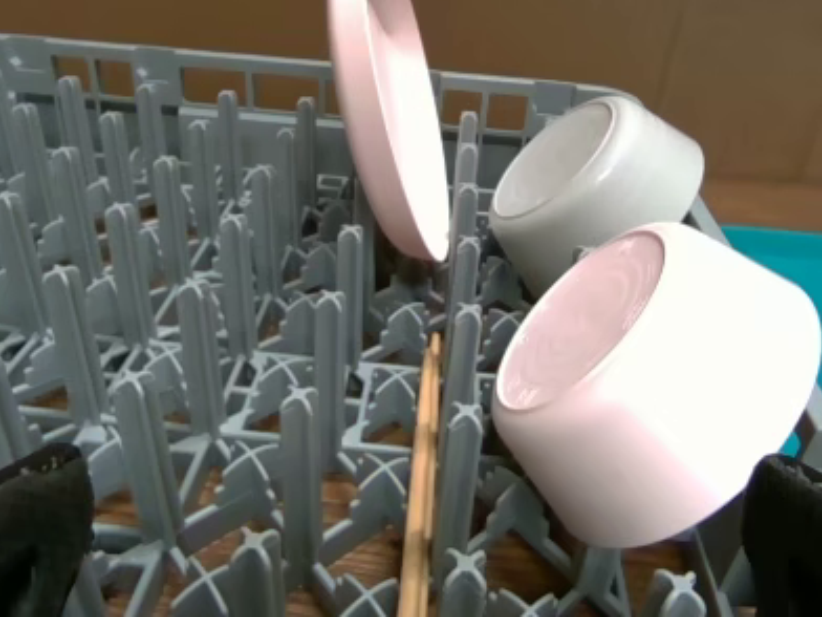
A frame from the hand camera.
Prompt: What's the straight-line gap from fingertip to the small cup near (602,177) in inches?
Response: 9.8 in.

Prompt: How deep is the wooden chopstick relative to the fingertips, in the gripper's pointing direction in inches?
Response: 6.7 in.

Prompt: How far left/right must the TCP travel to sit in line with the wooden chopstick in inches?
Response: Right 0.1 in.

